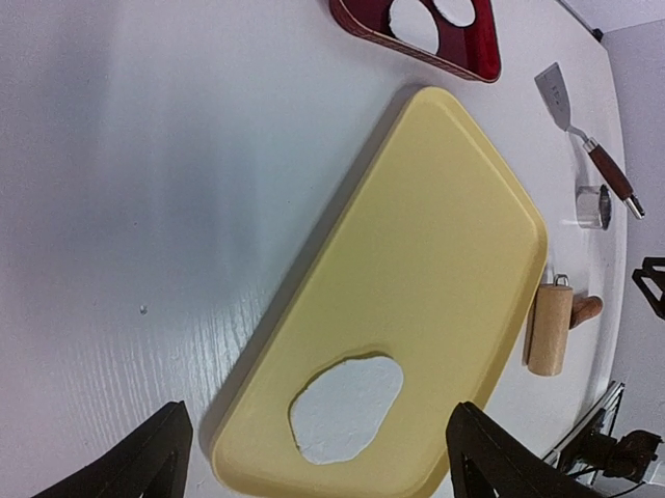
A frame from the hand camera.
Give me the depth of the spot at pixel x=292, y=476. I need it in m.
Somewhere near 0.205 meters.
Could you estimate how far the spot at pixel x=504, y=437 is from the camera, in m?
Its depth is about 0.069 meters.
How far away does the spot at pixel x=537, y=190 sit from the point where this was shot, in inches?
It's roughly 12.7 inches from the lens.
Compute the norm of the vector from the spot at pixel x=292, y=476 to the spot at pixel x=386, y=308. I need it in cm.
13.4 centimeters
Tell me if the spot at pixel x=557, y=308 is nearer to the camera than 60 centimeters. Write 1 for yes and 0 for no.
1
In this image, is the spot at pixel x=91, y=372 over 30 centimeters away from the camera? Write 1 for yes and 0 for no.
0
